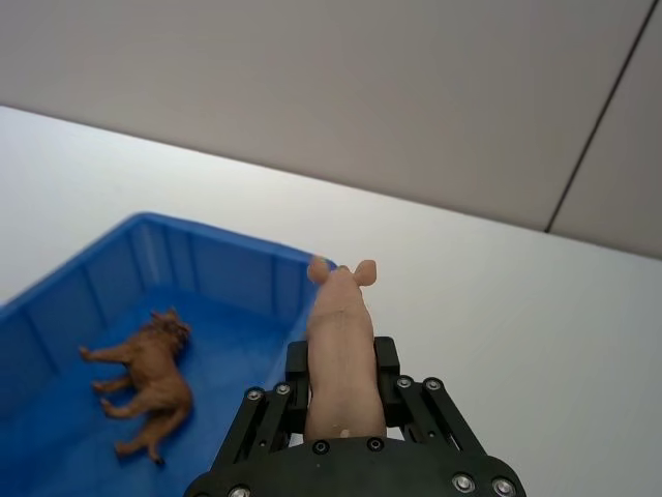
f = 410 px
Prompt: Of the pig seen at x=339, y=331 and the surface at x=578, y=312, which sits deeper in the scene?
Response: the surface at x=578, y=312

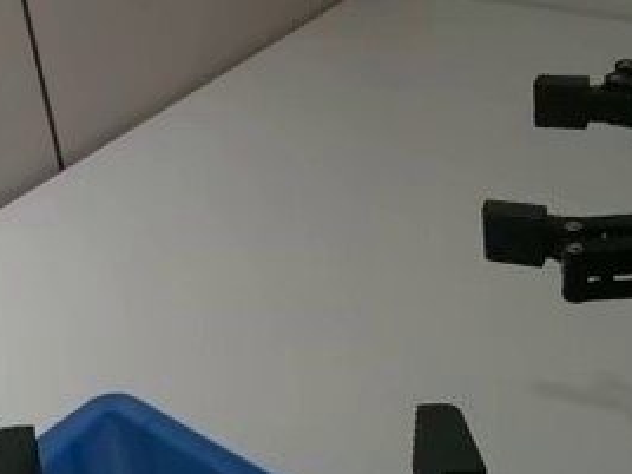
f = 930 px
Prompt: Of the surface at x=288, y=45 and the surface at x=468, y=112, which sits deeper in the scene?
Response: the surface at x=288, y=45

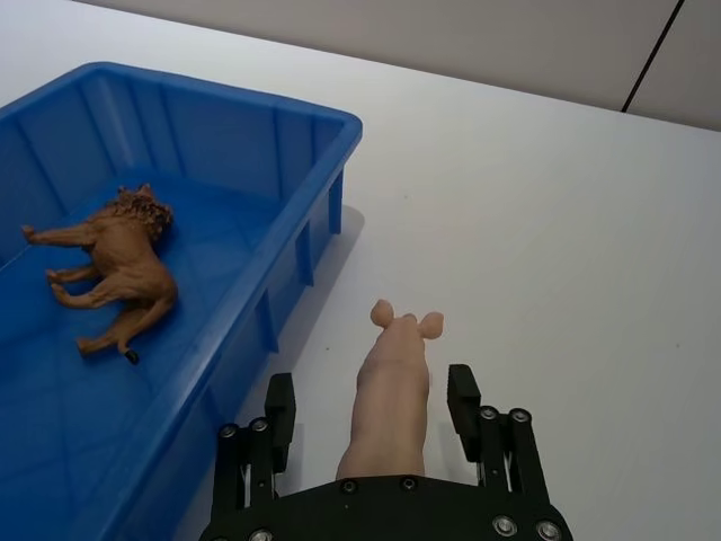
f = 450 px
Prompt: Of the surface at x=172, y=194 and the pink doll seen at x=395, y=363, which sits deeper in the scene?
Response: the surface at x=172, y=194

